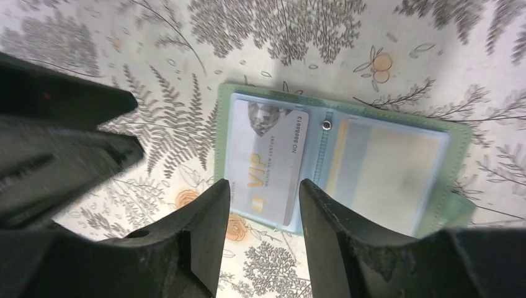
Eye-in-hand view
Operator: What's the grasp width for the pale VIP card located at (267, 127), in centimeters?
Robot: 5.6 cm
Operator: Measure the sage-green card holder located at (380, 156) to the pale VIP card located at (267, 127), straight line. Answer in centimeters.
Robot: 7.5 cm
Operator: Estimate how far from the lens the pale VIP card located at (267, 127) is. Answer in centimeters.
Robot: 18.3 cm
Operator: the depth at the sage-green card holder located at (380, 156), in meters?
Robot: 0.169 m
